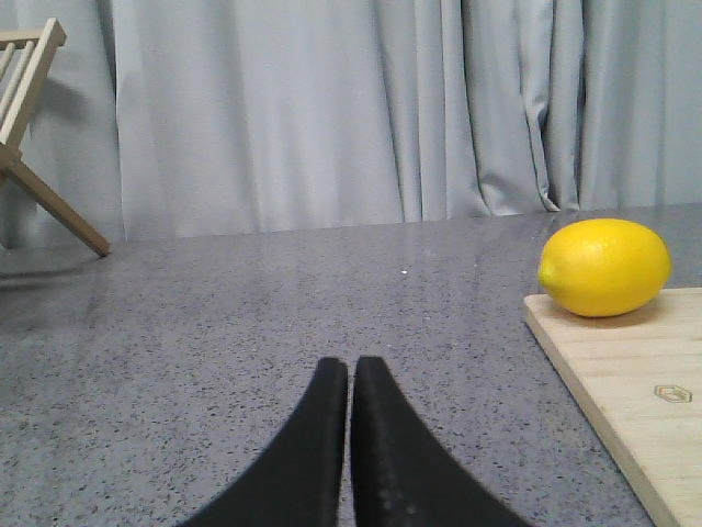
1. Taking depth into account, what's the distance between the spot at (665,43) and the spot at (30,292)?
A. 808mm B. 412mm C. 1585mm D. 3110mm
A. 808mm
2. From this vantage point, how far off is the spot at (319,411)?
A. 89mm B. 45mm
A. 89mm
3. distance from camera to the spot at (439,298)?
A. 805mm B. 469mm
B. 469mm
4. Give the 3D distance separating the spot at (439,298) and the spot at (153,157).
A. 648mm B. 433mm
B. 433mm
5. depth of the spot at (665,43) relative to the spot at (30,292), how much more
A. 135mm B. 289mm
A. 135mm
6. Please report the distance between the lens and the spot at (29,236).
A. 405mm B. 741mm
B. 741mm
